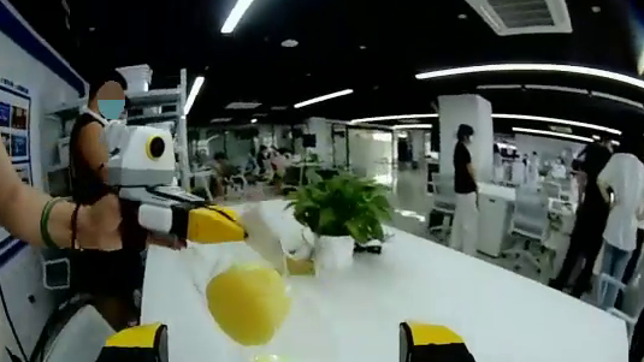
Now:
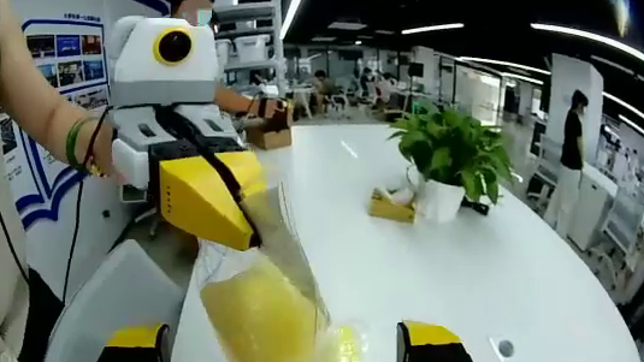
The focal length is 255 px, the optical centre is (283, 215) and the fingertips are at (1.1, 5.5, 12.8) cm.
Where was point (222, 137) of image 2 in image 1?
[200, 201]
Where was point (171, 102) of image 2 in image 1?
[154, 184]
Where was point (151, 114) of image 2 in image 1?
[147, 192]
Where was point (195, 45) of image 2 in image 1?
[166, 146]
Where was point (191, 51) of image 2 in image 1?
[164, 150]
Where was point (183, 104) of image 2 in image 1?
[160, 185]
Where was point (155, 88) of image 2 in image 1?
[147, 174]
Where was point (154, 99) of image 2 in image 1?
[146, 182]
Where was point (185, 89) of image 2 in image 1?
[161, 175]
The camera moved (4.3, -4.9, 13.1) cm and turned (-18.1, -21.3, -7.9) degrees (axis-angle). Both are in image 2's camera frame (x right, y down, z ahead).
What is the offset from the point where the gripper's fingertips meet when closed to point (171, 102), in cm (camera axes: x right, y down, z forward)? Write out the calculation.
In image 1: (154, 184)
Lens distortion: large, but it mostly cancels out here
With the camera's turn undone = (154, 184) rotated by (18.1, 21.3, 7.9) degrees = (263, 92)
Shift in x = 263 - 171 = 92 px
Pixels from centre = 263 - 283 = -20 px
Depth = (focal length * move right - pixels from centre * move ahead) / shift = (255 * 4.3 - (-20) * 13.1) / 92 = (1096.5 - (-262)) / 92 = 1358.5 / 92 = 14.8 cm
Right of the camera ≈ -7.6 cm
Down from the camera ≈ -7.7 cm
Offset = (right, down, depth) - fingertips = (-7.6, -7.7, 14.8) - (1.1, 5.5, 12.8) = (-8.7, -13.2, 2.0) cm
Would the fingertips close on that exact spot? no
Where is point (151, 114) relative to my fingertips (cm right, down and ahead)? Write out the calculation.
In image 1: (147, 192)
Lens distortion: large, but it mostly cancels out here
With the camera's turn undone = (147, 192) rotated by (18.1, 21.3, 7.9) degrees = (256, 101)
Shift in x = 256 - 151 = 105 px
Pixels from centre = 256 - 283 = -27 px
Depth = (focal length * move right - pixels from centre * move ahead) / shift = (255 * 4.3 - (-27) * 13.1) / 105 = (1096.5 - (-353.7)) / 105 = 1450.2 / 105 = 13.8 cm
Right of the camera ≈ -8.5 cm
Down from the camera ≈ -6.5 cm
Offset = (right, down, depth) - fingertips = (-8.5, -6.5, 13.8) - (1.1, 5.5, 12.8) = (-9.6, -12.0, 1.0) cm
Would the fingertips close on that exact spot? no
